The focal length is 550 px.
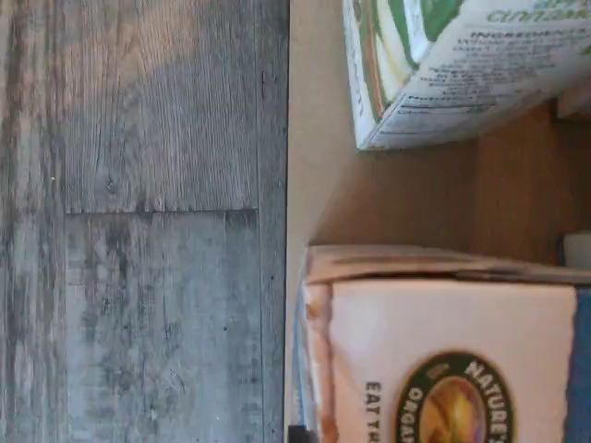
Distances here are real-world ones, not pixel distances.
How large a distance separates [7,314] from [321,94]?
26.3 centimetres

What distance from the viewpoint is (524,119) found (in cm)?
29.7

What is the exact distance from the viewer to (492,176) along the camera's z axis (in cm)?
29.6

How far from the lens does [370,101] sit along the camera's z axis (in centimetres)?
21.9

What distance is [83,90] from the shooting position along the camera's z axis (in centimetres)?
38.3

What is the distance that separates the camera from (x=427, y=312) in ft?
0.324

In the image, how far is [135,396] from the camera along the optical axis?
37.8cm

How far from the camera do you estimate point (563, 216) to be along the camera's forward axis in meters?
0.295

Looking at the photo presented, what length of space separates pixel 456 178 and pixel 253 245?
14.5cm

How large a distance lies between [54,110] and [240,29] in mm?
139

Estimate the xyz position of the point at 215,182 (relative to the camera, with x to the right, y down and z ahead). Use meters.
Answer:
(-0.060, -0.034, 0.378)

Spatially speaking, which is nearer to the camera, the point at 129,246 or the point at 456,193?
the point at 456,193

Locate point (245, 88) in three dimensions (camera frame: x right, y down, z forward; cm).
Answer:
(-3.9, -9.7, 37.9)

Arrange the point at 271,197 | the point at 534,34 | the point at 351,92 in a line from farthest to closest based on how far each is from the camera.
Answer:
the point at 271,197 → the point at 351,92 → the point at 534,34

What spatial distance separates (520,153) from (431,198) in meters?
0.052

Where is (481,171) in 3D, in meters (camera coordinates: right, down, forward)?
(0.095, -0.032, 0.296)

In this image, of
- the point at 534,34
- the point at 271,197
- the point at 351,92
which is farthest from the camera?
the point at 271,197

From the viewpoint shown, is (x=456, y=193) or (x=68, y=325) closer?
(x=456, y=193)

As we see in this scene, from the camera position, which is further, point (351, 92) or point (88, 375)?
point (88, 375)

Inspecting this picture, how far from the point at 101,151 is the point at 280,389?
202 mm

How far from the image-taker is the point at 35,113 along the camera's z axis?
38.5cm

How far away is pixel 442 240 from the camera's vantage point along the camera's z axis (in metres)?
0.296

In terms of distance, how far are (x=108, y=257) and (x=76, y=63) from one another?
5.29 inches
